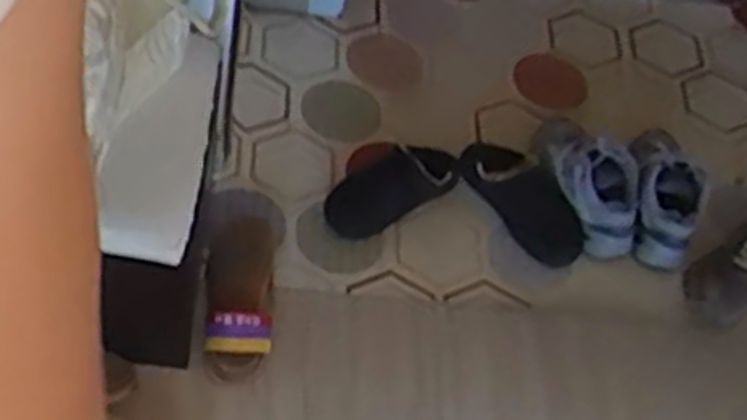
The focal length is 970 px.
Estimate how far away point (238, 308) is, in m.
1.45
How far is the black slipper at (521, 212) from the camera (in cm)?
162.5
